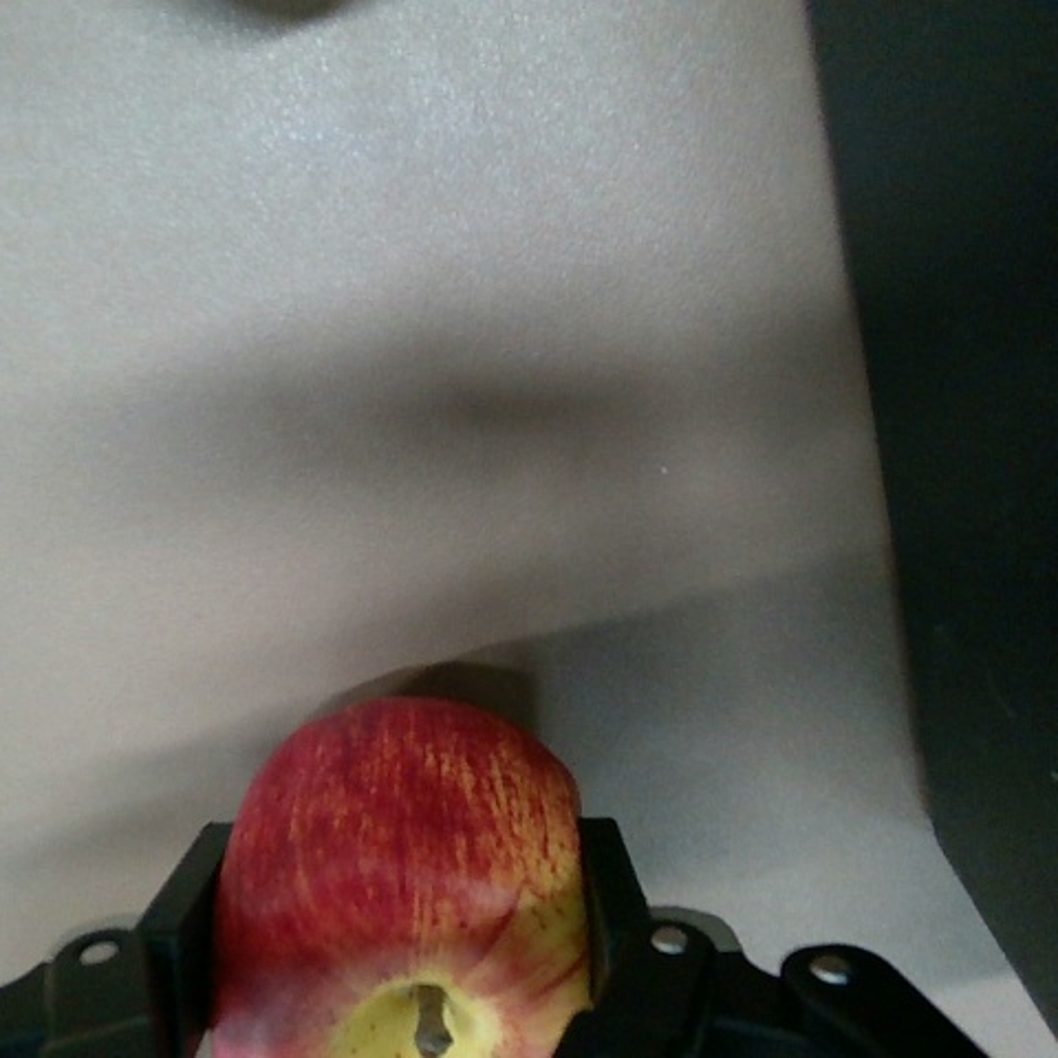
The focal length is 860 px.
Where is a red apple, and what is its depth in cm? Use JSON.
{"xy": [402, 915], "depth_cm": 12.7}
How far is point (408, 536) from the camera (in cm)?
16.8
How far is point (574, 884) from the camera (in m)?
0.14
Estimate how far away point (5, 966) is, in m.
0.21
